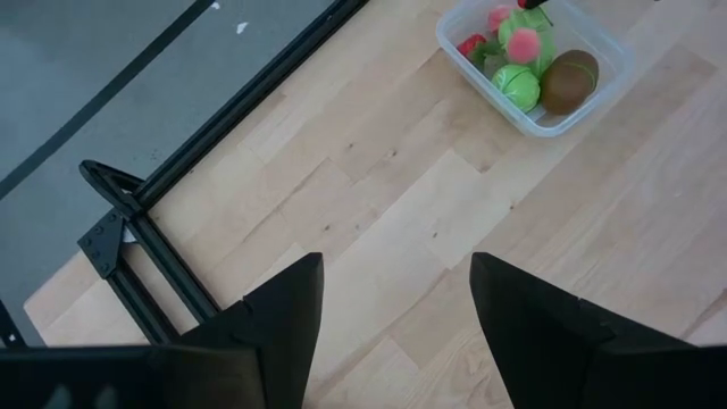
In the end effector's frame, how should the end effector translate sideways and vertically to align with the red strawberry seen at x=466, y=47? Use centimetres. The alignment correction needed for the red strawberry seen at x=466, y=47 in the gripper frame is 9.8 centimetres right and 8.5 centimetres up.
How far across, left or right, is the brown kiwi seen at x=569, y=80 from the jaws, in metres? 0.185 metres right to line up with the brown kiwi seen at x=569, y=80.
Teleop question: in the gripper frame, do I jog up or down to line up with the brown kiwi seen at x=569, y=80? In gripper coordinates, the vertical direction toward the brown kiwi seen at x=569, y=80 is up.
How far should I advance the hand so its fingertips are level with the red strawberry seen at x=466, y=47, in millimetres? That'd be 342 millimetres.
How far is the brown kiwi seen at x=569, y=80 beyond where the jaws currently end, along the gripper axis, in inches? Approx. 10.9 inches.
